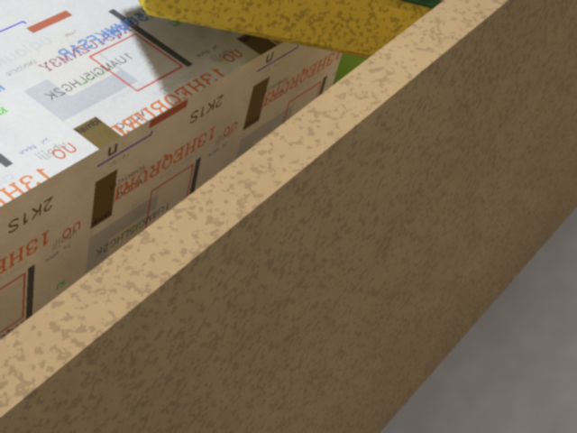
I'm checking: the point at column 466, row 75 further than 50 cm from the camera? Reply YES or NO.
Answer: NO
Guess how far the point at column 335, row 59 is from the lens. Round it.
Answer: It's about 34 cm away.
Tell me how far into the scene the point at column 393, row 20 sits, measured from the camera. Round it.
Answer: Estimated at 29 cm.
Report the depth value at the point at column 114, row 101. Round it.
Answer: Around 26 cm.
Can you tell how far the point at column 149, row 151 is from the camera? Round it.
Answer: 27 cm from the camera.
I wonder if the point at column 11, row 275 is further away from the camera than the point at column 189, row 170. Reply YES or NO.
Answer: NO
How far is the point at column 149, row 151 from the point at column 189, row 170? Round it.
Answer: That's roughly 3 cm.
